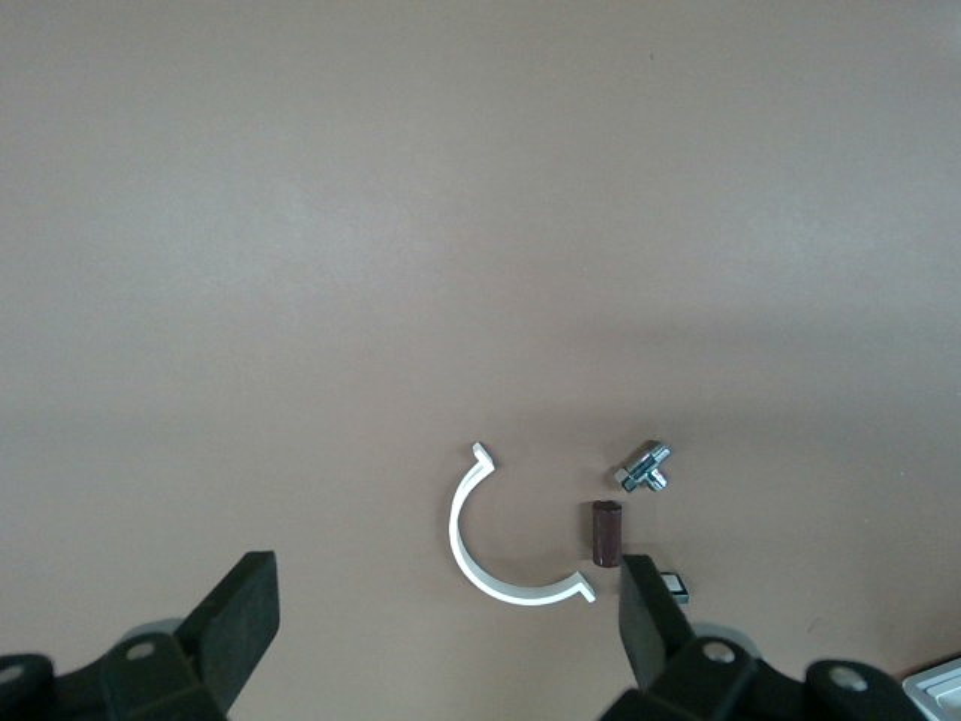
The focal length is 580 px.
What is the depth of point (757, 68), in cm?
53.8
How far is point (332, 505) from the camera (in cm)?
60.0
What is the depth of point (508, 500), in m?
0.599
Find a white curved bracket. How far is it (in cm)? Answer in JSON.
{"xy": [575, 585], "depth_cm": 59.2}
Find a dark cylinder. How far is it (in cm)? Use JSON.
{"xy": [605, 511], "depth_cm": 57.9}
